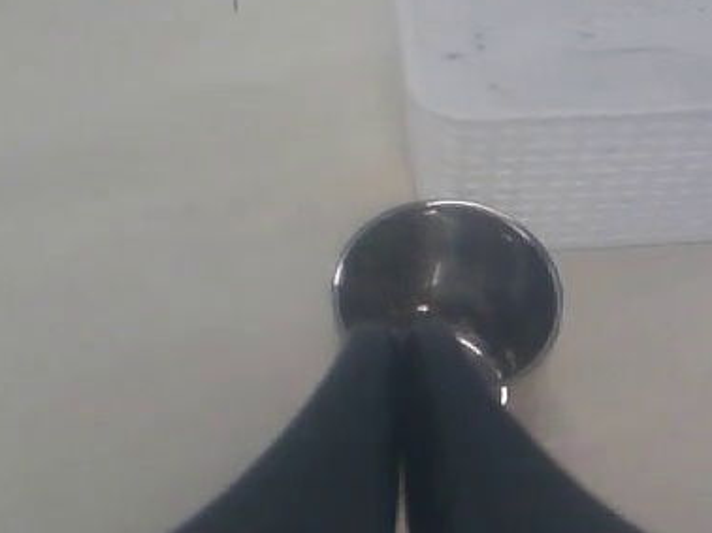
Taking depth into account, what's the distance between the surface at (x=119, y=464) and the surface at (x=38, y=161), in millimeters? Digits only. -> 155
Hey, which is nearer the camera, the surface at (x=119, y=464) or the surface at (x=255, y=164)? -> surface at (x=119, y=464)
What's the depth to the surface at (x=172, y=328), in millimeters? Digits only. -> 367
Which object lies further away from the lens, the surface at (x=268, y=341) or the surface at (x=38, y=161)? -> surface at (x=38, y=161)
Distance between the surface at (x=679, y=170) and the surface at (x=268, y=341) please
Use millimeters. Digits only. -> 170
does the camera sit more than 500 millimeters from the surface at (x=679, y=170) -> Nope
